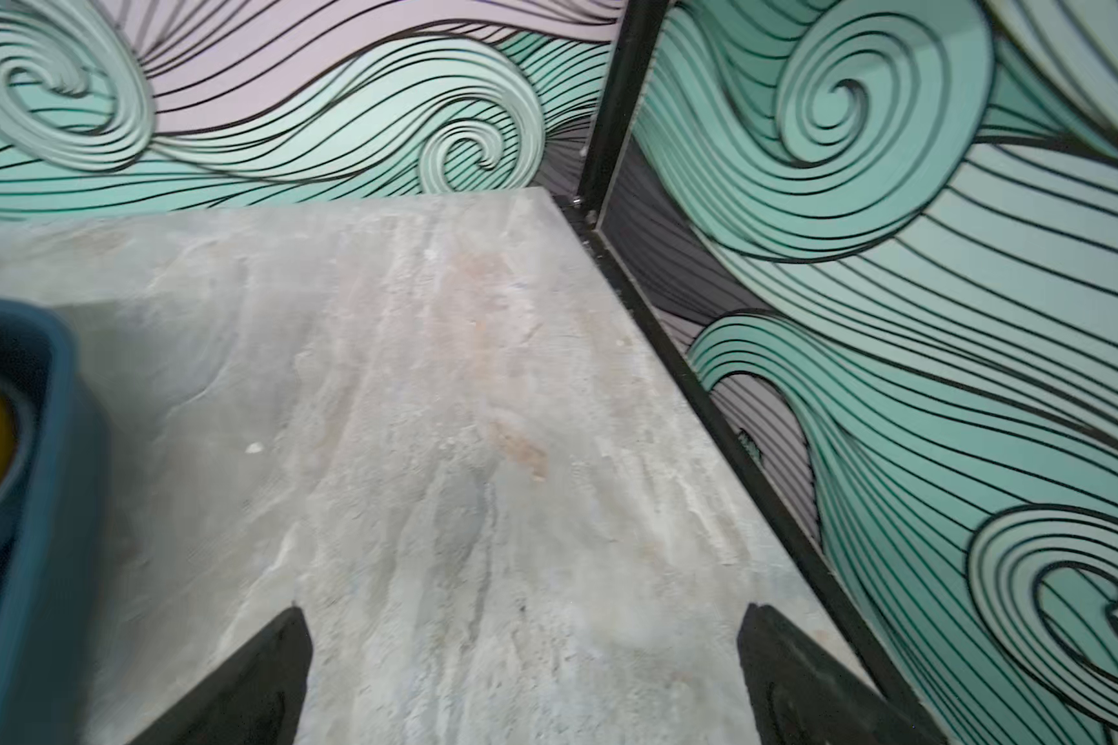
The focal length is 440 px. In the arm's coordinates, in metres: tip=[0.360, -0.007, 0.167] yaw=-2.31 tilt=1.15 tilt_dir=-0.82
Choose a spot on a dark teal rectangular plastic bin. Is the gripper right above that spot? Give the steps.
Dark teal rectangular plastic bin: pixel (26, 601)
Spot straight below the gripper: (463, 702)
Error right in the picture ≈ -0.161 m
Error up in the picture ≈ 0.021 m
Picture right, in the arm's axes = (cos(yaw), sin(yaw)) = (cos(-2.31), sin(-2.31)) = (-0.674, -0.739)
Picture up, in the arm's axes = (-sin(yaw), cos(yaw)) = (0.739, -0.674)
Move = error right × picture right + error up × picture up = -0.161 × (-0.674, -0.739) + 0.021 × (0.739, -0.674) = (0.124, 0.105) m
New position = tip + move = (0.360, -0.007) + (0.124, 0.105) = (0.484, 0.098) m
Distance to move = √(0.124² + 0.105²) = 0.162 m
Lined up (within 0.02 m)? 0.162 ≥ 0.02, so no
